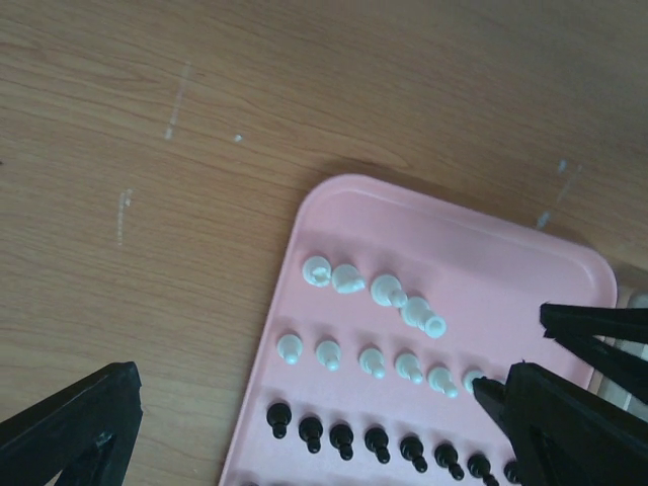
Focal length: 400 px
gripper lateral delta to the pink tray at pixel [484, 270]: Right by 0.106 m.
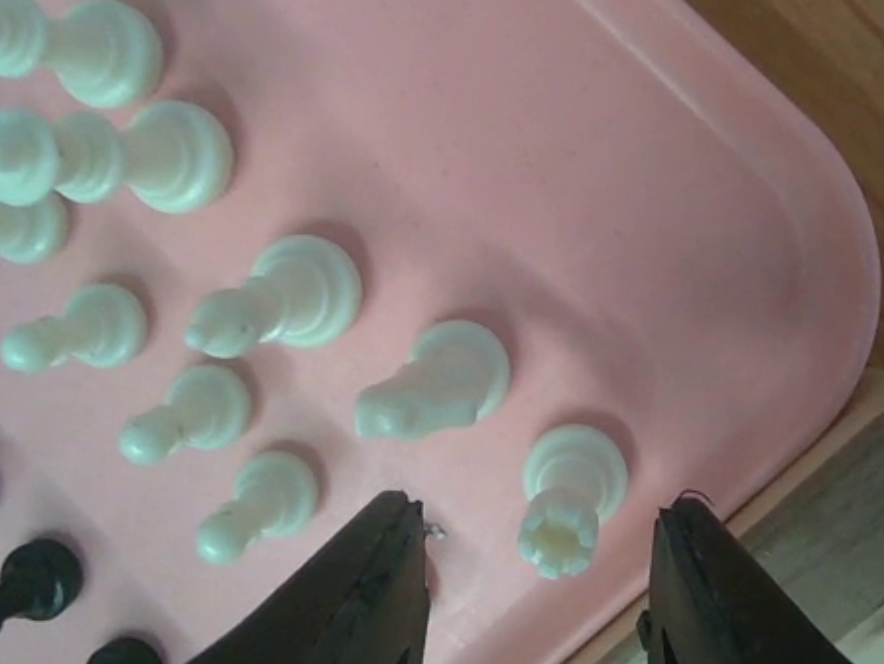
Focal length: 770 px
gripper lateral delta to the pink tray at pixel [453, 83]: Left by 0.016 m.
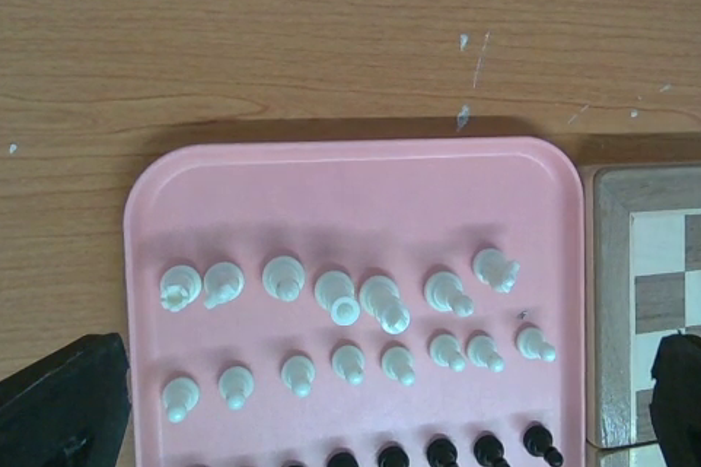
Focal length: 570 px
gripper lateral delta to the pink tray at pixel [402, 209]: Right by 0.006 m.
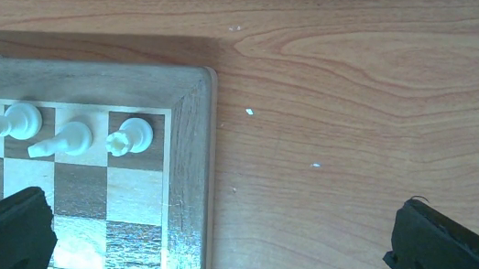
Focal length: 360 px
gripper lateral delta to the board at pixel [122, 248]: Left by 0.056 m.
